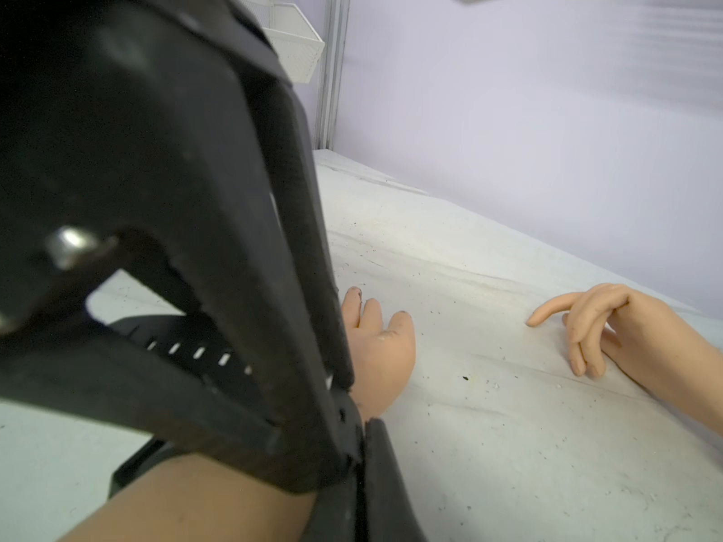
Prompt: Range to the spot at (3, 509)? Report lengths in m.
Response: 0.130 meters.

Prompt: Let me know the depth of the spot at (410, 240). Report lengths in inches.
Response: 15.8 inches.

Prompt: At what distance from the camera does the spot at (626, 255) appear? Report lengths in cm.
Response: 43.0 centimeters.

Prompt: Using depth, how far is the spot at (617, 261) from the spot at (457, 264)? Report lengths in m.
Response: 0.257 meters.

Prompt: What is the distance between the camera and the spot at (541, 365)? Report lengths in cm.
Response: 25.6 centimeters.

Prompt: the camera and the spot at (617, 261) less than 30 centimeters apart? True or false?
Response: False.

